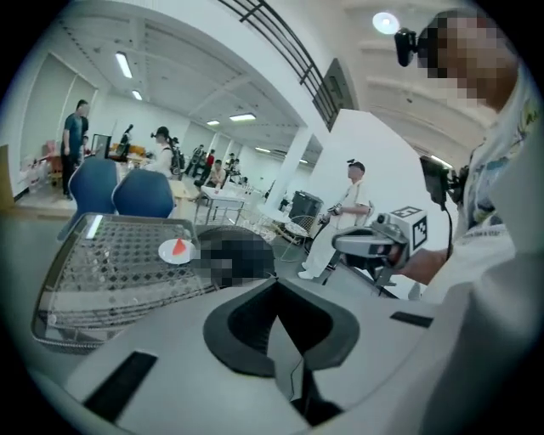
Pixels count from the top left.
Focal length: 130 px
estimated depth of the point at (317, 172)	318.8 cm
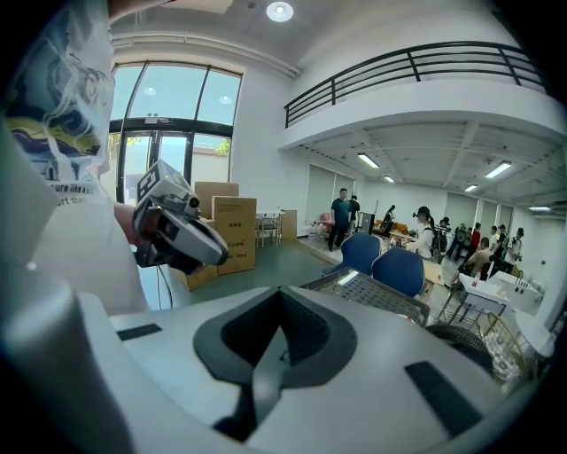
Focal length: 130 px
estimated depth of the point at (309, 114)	262.1 cm
